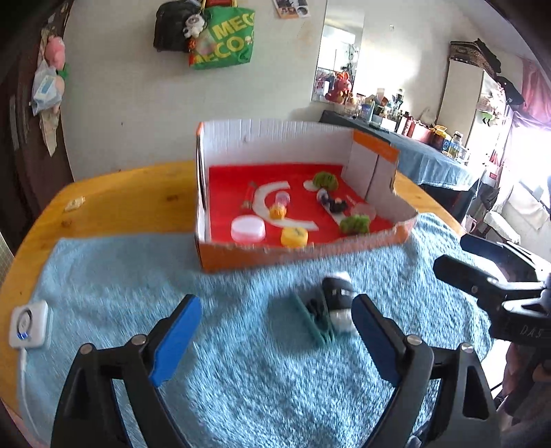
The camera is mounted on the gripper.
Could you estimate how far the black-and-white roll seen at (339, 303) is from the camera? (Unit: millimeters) 172mm.
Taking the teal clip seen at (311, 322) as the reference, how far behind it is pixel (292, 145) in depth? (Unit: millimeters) 173mm.
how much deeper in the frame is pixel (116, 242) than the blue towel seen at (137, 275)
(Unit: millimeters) 30mm.
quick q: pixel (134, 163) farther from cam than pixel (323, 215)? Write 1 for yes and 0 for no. 1
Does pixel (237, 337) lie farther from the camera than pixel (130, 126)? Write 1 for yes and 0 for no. 0
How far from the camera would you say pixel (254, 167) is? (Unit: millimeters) 340mm.
